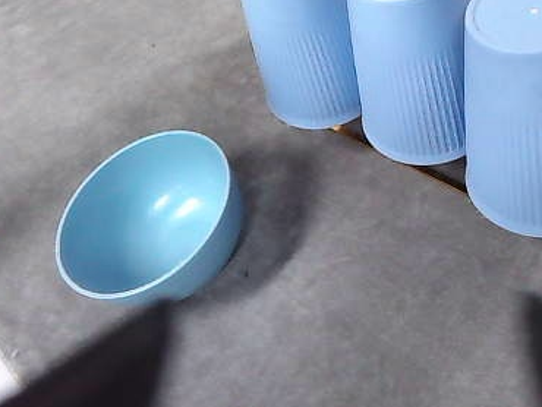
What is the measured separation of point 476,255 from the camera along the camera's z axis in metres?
0.368

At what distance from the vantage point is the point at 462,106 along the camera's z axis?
13.24 inches

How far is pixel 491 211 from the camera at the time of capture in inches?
12.45

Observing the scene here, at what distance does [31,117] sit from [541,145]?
1.642 ft

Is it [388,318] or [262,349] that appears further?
[262,349]

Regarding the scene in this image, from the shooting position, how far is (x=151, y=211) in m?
0.473

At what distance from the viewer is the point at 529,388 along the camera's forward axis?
319mm

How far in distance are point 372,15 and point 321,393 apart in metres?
0.203

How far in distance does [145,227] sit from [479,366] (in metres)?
0.245

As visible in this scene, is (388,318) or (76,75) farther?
(76,75)

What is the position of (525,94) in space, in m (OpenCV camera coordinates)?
(0.102, -0.044, 0.255)

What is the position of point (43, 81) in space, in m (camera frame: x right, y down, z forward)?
(-0.219, -0.120, 0.666)

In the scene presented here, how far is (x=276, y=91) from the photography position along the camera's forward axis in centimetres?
40.4

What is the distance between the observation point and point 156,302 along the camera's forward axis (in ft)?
1.336

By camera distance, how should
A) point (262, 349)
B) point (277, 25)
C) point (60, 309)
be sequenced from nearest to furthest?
point (277, 25) < point (262, 349) < point (60, 309)

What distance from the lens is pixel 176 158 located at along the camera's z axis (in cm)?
45.8

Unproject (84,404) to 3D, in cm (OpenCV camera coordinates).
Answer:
(-2.4, 2.6, 9.1)

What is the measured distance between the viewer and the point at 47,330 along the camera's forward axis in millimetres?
482

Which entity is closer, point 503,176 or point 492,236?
point 503,176

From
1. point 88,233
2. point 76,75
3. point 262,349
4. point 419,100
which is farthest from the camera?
point 76,75

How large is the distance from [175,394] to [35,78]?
396 millimetres

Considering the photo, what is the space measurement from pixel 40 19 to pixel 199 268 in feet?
1.520

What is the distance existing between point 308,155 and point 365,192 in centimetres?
5.8
